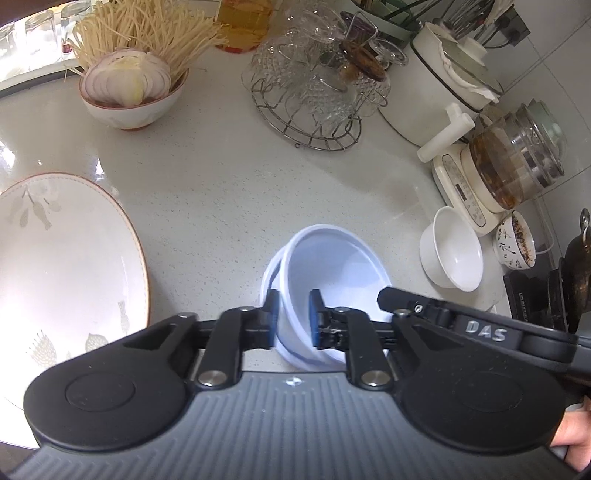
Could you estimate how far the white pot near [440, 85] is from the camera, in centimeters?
32.9

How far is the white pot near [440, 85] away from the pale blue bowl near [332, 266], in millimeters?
328

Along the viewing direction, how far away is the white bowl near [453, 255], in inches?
14.6

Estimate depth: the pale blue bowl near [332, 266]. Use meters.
0.214

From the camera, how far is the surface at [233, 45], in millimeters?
353

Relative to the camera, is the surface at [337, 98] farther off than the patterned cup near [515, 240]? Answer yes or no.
No.

